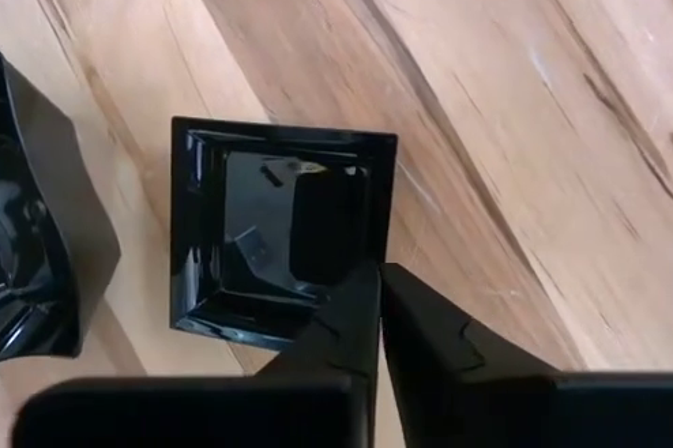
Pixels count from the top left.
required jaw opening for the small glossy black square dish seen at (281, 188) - 0.06 metres
